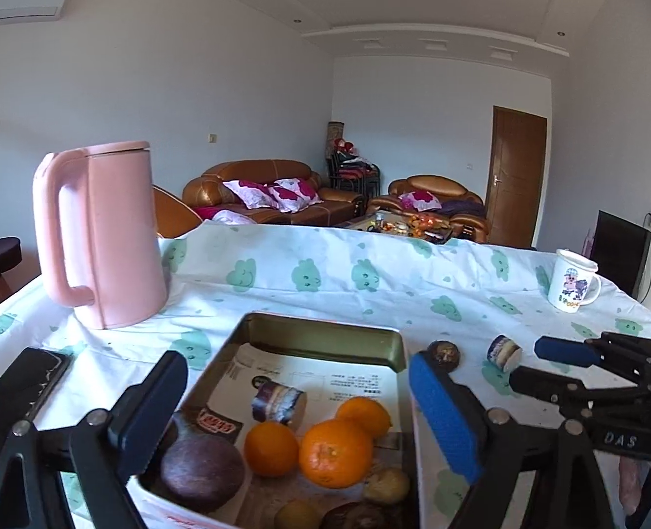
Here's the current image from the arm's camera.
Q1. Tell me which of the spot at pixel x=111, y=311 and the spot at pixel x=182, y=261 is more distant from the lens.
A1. the spot at pixel x=182, y=261

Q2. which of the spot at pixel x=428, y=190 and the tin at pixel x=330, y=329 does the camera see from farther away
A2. the spot at pixel x=428, y=190

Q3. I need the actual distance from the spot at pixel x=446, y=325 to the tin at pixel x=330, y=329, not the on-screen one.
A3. 18.4cm

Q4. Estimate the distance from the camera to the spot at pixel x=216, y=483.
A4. 11.6cm

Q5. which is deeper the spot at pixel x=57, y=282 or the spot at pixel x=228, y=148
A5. the spot at pixel x=228, y=148

